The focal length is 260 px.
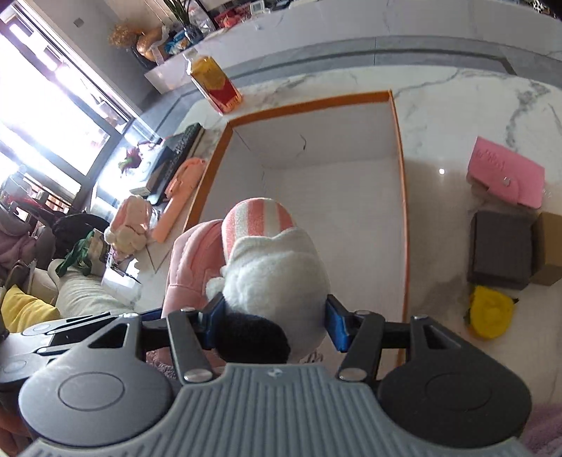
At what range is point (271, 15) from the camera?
4.092ft

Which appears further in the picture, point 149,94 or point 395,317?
point 149,94

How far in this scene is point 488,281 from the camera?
0.198 m

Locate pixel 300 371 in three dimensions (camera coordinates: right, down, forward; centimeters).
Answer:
(0.5, 3.1, 5.4)

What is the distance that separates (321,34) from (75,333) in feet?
6.035

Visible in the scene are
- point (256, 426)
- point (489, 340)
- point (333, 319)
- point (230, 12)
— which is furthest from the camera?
point (230, 12)

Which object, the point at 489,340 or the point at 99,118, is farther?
the point at 99,118

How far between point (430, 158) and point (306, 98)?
0.917 ft

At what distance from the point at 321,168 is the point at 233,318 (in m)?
0.298

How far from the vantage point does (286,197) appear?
0.376m

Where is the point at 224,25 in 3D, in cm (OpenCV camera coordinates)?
(-39.4, -158.3, 147.1)

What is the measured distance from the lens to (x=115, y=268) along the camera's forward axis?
48.9 cm

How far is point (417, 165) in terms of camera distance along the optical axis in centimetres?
31.2

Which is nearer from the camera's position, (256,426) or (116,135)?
(256,426)

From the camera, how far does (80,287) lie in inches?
24.01

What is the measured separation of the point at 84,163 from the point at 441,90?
2755mm

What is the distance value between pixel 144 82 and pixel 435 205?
9.144 ft

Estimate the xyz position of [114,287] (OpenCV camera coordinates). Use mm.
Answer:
(-349, 108, 482)

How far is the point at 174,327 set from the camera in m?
0.082

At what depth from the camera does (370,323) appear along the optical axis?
89 millimetres

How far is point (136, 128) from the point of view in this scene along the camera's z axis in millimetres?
2111

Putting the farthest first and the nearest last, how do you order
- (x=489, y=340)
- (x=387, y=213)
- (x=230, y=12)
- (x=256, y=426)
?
(x=230, y=12), (x=387, y=213), (x=489, y=340), (x=256, y=426)

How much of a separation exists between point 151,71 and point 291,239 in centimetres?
264.0
